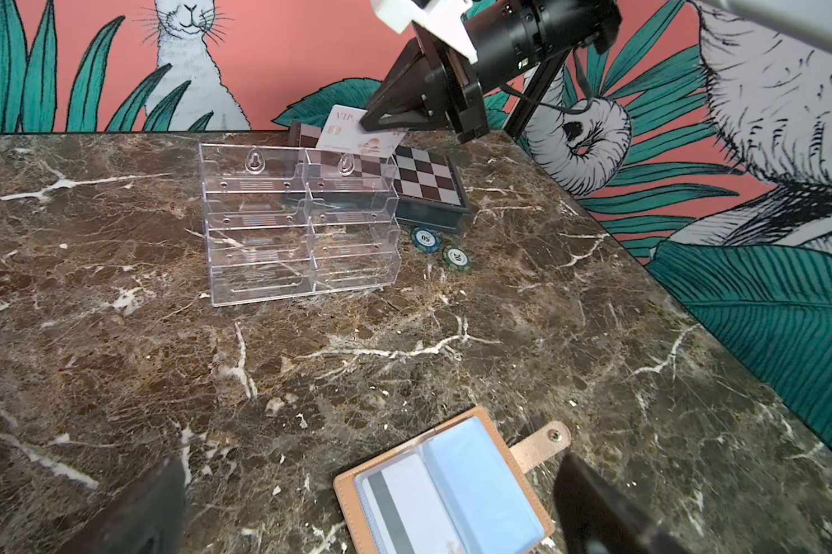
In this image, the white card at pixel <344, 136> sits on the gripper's left.
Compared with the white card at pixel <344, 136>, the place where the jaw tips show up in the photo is lower.
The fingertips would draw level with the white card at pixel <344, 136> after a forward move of 12 inches.
